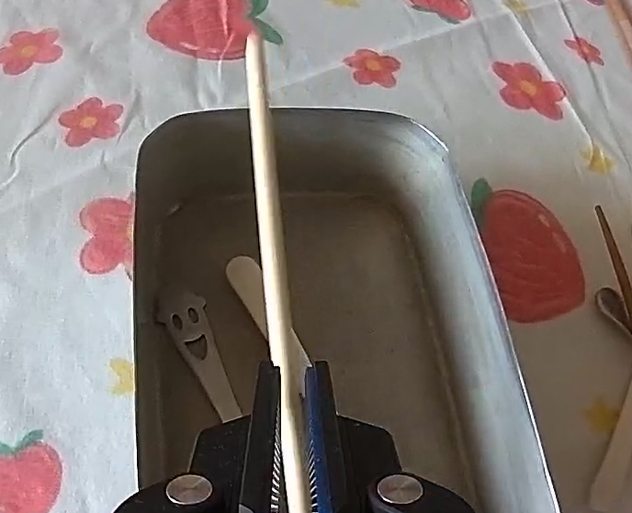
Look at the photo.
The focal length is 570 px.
Of the spot at 128,426 and the spot at 175,277, which sits deeper in the scene?
the spot at 175,277
Compute the norm of the vector from the spot at 150,248 to the spot at 481,254.
around 4.9 inches
Compute the norm of the vector from the spot at 175,277 to the spot at 128,426.
around 2.6 inches
What's the camera depth reading for the spot at 242,150?
around 9.1 inches
